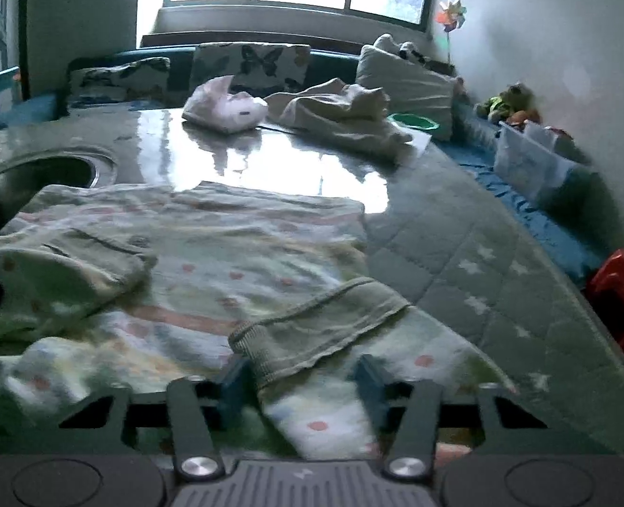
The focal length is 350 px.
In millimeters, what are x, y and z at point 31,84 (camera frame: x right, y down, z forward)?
(-1746, -1110, 1512)

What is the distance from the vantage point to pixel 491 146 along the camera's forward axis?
1.549 meters

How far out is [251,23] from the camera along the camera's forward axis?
213.3 cm

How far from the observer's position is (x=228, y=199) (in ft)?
1.003

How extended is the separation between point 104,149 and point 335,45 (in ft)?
7.153

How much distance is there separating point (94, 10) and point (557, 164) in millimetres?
2473

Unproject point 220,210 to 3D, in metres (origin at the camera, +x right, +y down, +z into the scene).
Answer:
(-0.078, -0.037, 0.292)

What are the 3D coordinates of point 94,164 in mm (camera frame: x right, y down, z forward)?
(-268, -116, 371)

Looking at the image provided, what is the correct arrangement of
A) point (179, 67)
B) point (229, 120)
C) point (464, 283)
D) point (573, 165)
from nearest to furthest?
1. point (464, 283)
2. point (229, 120)
3. point (573, 165)
4. point (179, 67)

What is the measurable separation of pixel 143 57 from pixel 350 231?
193.8cm

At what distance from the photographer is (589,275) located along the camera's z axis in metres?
0.911

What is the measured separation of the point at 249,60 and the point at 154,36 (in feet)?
2.540

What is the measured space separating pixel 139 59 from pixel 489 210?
1949mm

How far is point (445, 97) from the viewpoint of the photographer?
71.07 inches

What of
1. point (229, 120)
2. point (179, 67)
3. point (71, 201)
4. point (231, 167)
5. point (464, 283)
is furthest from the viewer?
point (179, 67)

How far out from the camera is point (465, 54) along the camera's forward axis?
196.4 centimetres

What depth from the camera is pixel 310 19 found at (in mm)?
2192

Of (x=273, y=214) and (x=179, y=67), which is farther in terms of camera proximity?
(x=179, y=67)

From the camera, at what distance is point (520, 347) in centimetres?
20.8

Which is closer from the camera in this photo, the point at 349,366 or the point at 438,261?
the point at 349,366

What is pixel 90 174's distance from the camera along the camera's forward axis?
1.141 ft

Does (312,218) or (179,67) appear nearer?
(312,218)

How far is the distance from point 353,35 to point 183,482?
111.77 inches
